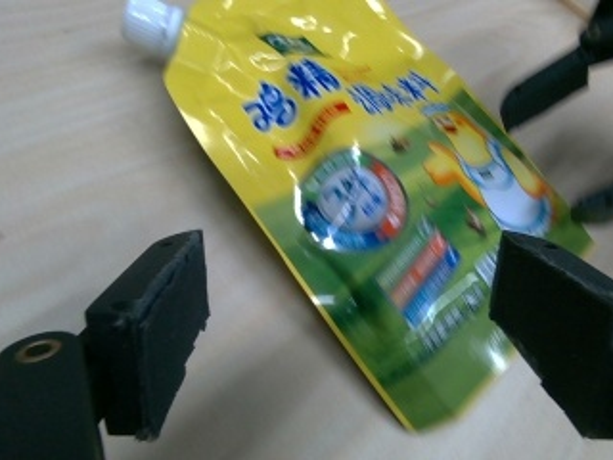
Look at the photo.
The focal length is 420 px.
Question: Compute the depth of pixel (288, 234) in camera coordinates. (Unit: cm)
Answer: approx. 14.7 centimeters

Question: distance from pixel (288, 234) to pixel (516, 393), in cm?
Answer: approx. 10.7 centimeters

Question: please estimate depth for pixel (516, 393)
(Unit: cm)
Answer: approx. 15.7 centimeters

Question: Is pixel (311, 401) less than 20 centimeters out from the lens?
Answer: yes

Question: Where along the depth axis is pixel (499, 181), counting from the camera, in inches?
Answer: approx. 7.1 inches

